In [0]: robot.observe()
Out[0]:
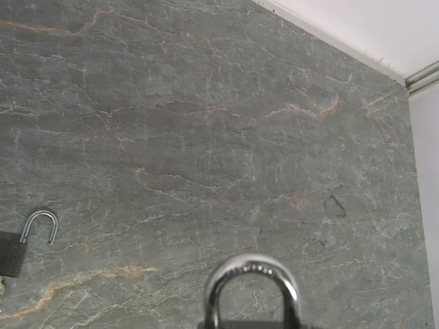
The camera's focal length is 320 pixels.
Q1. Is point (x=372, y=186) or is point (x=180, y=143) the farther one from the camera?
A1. Point (x=372, y=186).

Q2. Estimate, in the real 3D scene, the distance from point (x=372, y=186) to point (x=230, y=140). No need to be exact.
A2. About 286 millimetres.

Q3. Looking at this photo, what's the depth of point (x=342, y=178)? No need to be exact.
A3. About 519 millimetres.

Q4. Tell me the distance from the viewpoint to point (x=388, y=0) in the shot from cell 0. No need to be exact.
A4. About 546 millimetres.

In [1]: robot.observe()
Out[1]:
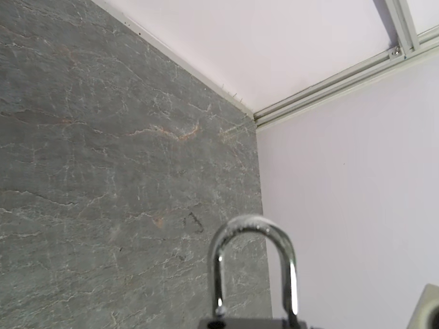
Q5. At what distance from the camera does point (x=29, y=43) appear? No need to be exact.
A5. About 421 millimetres.

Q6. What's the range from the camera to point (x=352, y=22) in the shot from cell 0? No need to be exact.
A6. About 597 millimetres.

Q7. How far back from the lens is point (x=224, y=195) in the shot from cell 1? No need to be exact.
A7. About 643 millimetres.

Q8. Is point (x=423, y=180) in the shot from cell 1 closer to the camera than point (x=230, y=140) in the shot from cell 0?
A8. No.

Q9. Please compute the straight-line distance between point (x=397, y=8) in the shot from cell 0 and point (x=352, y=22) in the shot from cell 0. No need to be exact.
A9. About 78 millimetres.

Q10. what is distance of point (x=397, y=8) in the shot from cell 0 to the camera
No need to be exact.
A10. About 557 millimetres.

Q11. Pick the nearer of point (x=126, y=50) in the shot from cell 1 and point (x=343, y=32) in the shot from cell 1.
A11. Point (x=126, y=50) in the shot from cell 1.

